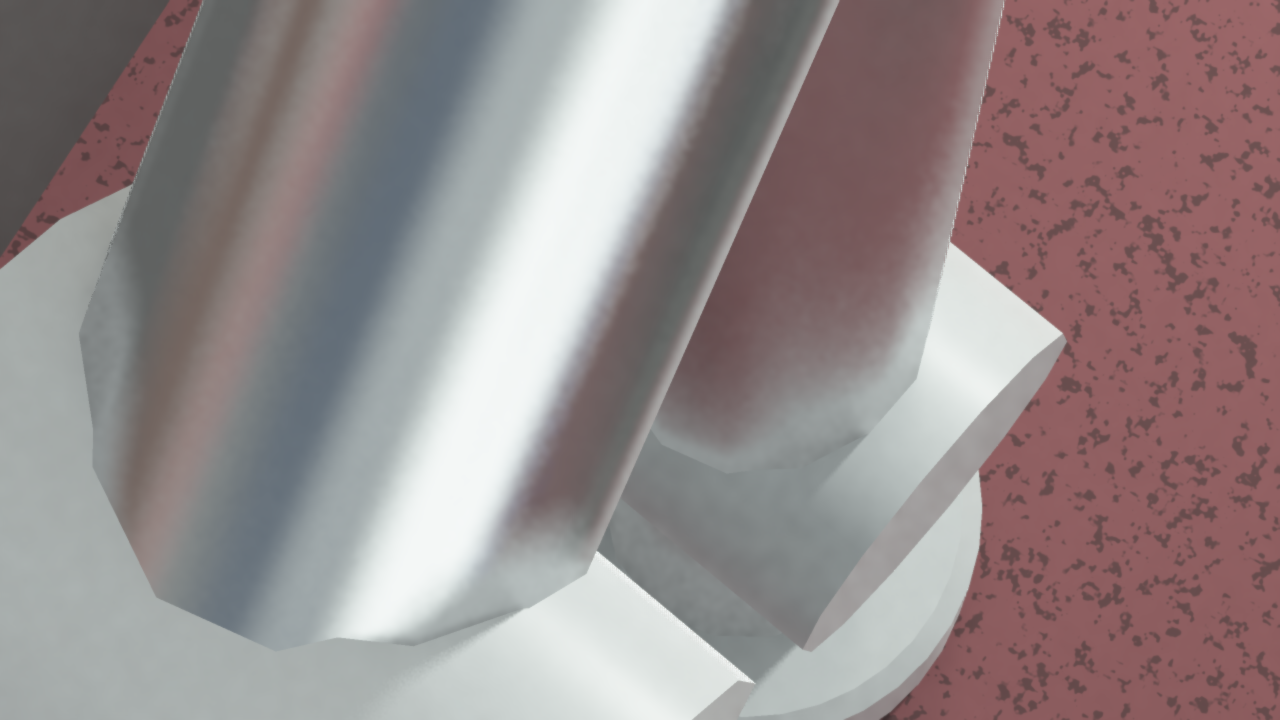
> Which of the surface at x=995, y=54 and the surface at x=581, y=616 is at the front, depth-wise?
the surface at x=581, y=616
> Distance from the surface at x=995, y=54 to the surface at x=342, y=393, in inches?
23.8 inches
> Kindly provide the distance between the surface at x=884, y=475 and the surface at x=515, y=292. I need it in inches.
15.3 inches
